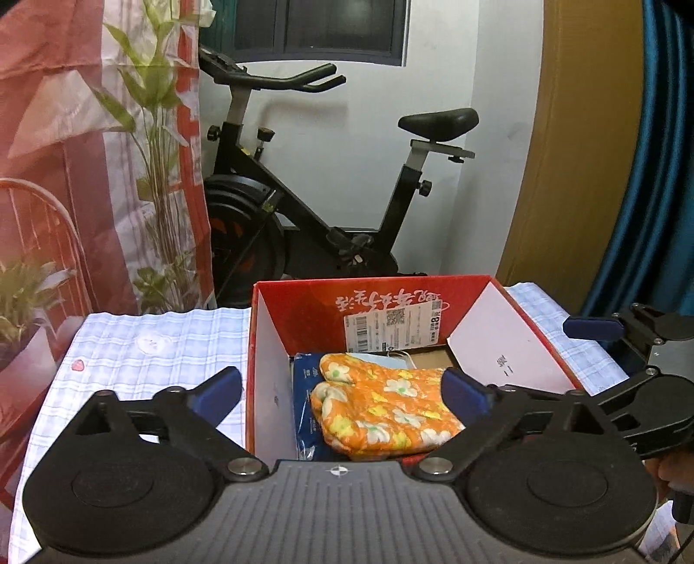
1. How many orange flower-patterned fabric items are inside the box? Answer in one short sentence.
There is one.
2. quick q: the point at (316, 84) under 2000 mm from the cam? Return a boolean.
True
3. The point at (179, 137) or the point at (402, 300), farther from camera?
point at (179, 137)
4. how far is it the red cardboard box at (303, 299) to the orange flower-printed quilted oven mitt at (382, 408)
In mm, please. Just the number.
157
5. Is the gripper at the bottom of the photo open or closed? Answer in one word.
Open
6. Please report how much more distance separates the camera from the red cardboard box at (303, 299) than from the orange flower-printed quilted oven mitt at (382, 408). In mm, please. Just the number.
93
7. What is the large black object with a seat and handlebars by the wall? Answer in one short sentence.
It is an exercise bike.
